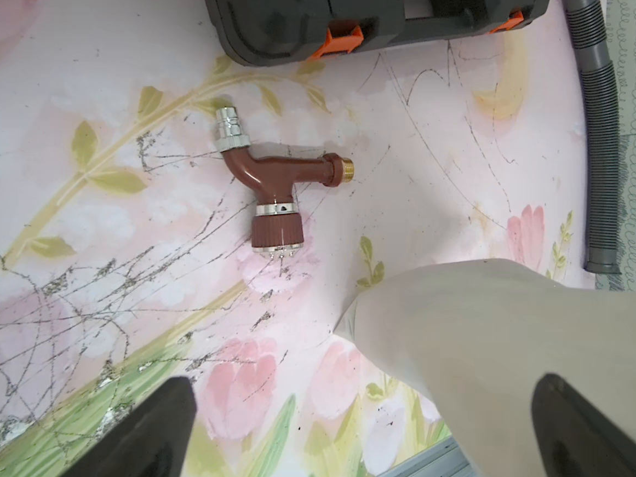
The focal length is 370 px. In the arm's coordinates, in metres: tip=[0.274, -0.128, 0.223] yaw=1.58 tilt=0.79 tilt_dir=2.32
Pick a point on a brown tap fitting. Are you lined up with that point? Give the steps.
Brown tap fitting: at (273, 185)
Going straight down, the gripper lands at: (187, 272)
Error right in the picture ~ 0.054 m
Error up in the picture ~ 0.058 m
Picture right, in the arm's axes = (cos(yaw), sin(yaw)) = (cos(1.58), sin(1.58)) = (-0.009, 1.000)
Picture up, in the arm's axes = (-sin(yaw), cos(yaw)) = (-1.000, -0.009)
Move = error right * picture right + error up * picture up = 0.054 * (-0.009, 1.000) + 0.058 * (-1.000, -0.009) = (-0.058, 0.053) m
New position = tip + move = (0.274, -0.128) + (-0.058, 0.053) = (0.216, -0.075) m
Length of the move = sqrt((-0.058)**2 + 0.053**2) = 0.079 m
Lined up (within 0.02 m)? 0.079 >= 0.02, so no
